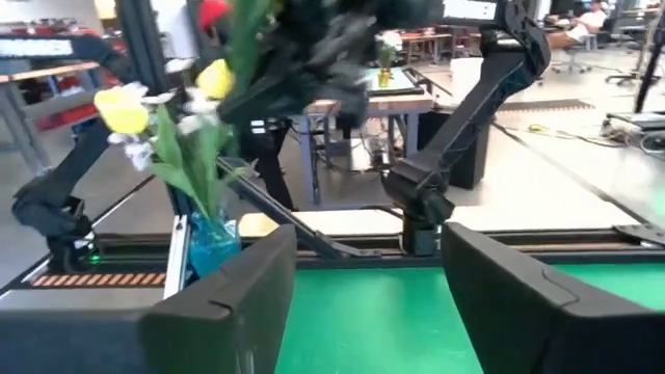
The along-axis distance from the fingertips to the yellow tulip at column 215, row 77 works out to 20 centimetres.
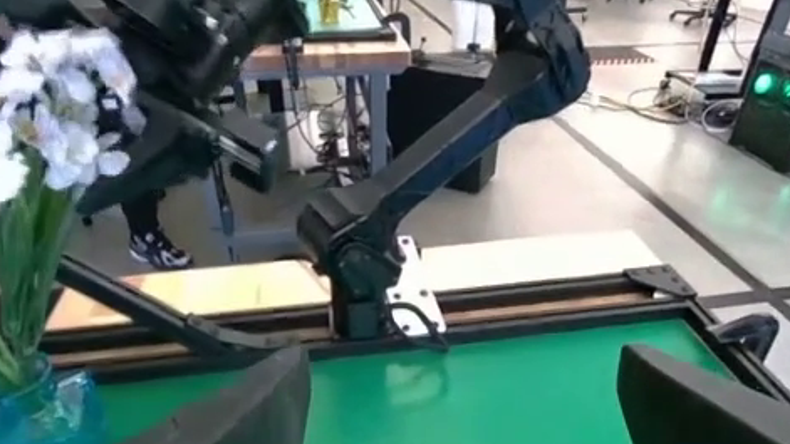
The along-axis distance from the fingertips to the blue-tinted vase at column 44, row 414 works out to 22 centimetres.
